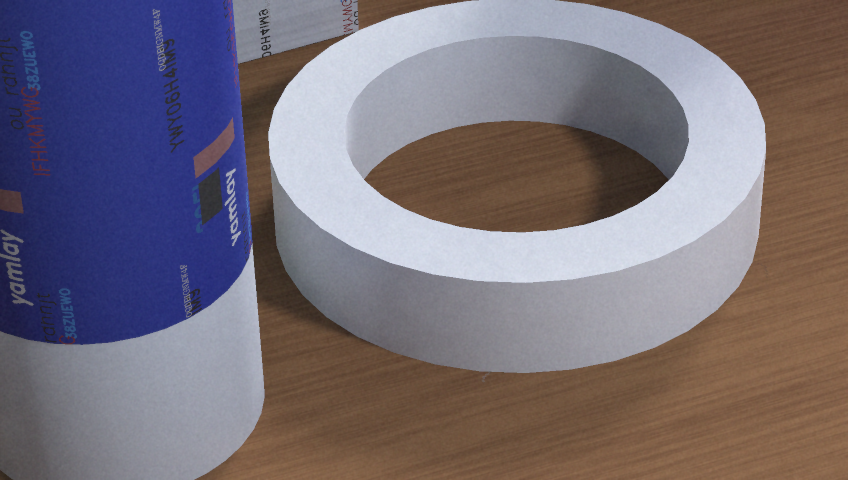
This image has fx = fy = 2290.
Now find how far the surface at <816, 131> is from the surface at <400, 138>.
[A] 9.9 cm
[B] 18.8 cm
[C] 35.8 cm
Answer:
A
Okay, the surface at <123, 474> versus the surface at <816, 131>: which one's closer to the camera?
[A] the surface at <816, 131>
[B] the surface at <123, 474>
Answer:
B
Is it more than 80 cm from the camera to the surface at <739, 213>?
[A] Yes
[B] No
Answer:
B
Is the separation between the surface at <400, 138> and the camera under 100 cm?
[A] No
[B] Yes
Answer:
B
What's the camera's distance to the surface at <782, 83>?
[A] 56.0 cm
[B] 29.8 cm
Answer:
A
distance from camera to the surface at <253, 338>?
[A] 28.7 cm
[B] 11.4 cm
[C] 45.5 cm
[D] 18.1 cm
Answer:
C
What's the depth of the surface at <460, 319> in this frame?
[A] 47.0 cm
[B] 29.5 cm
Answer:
A
